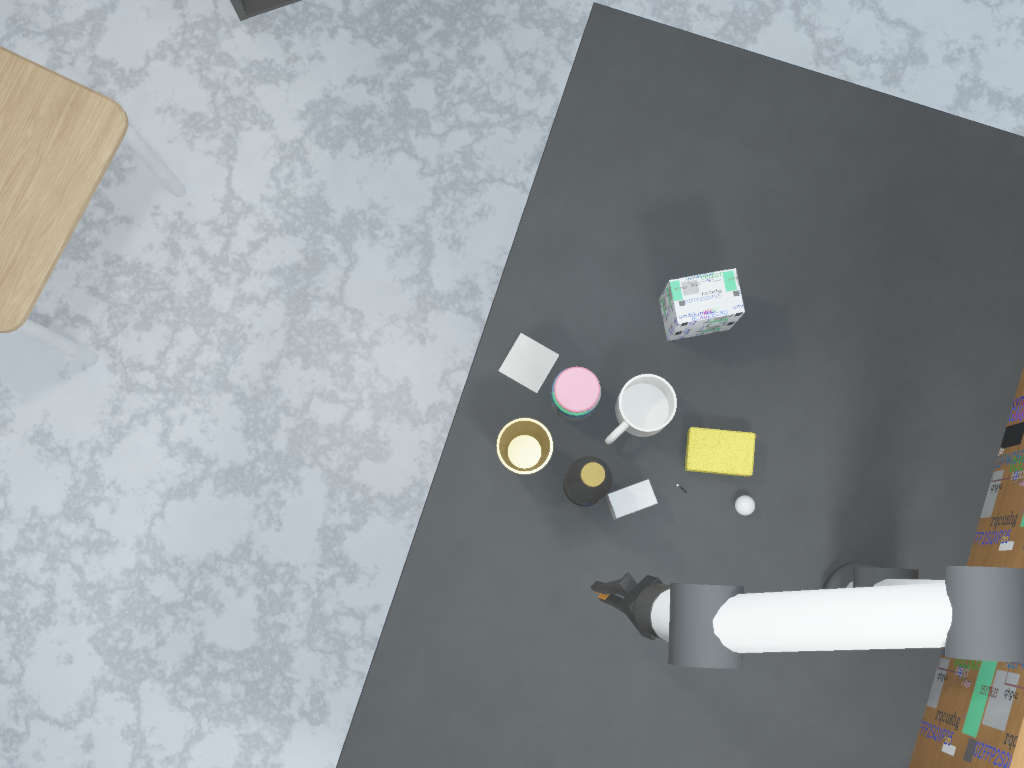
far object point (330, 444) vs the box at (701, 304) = point (330, 444)
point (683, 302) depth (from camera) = 1.89 meters
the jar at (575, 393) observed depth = 1.92 meters
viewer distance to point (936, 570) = 1.98 meters
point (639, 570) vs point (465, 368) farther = point (465, 368)
